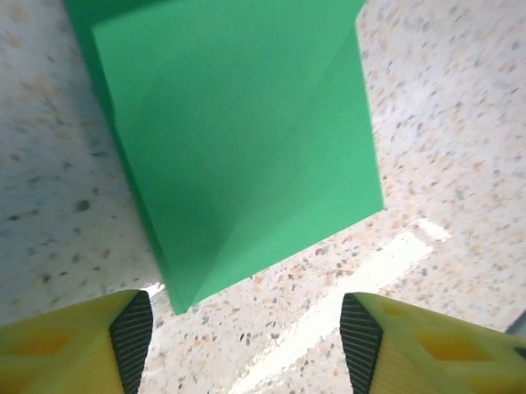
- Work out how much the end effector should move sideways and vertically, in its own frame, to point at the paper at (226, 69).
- 0.7 centimetres left; 5.5 centimetres up
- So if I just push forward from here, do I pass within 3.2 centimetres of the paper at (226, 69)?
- No
